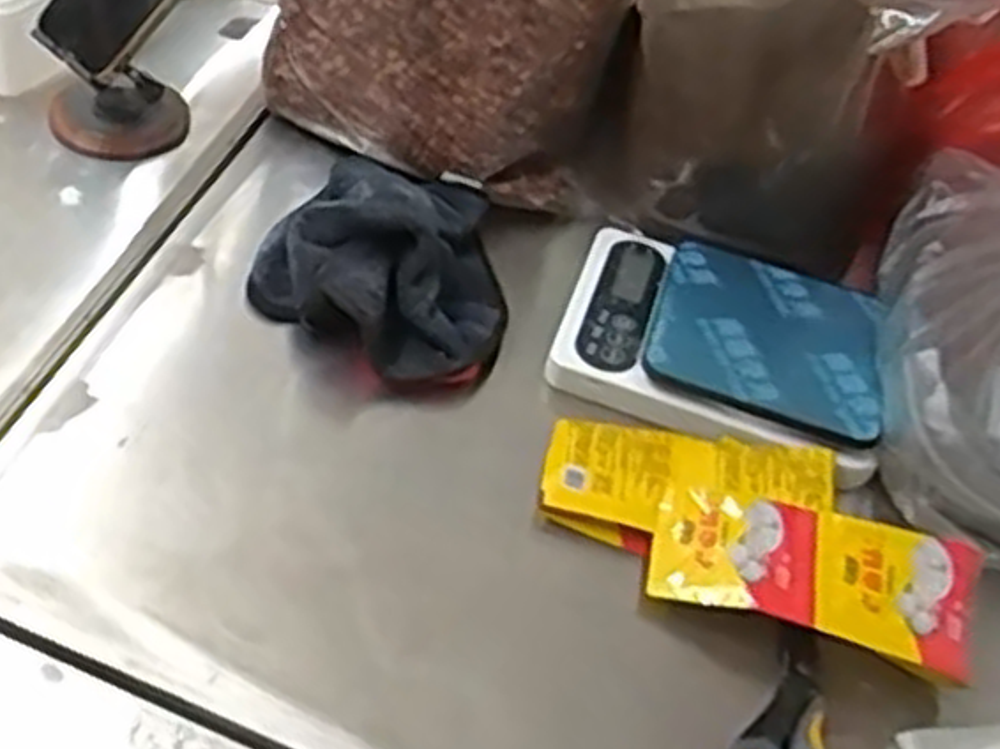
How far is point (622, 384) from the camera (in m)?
0.643
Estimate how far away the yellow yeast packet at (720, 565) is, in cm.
55.0
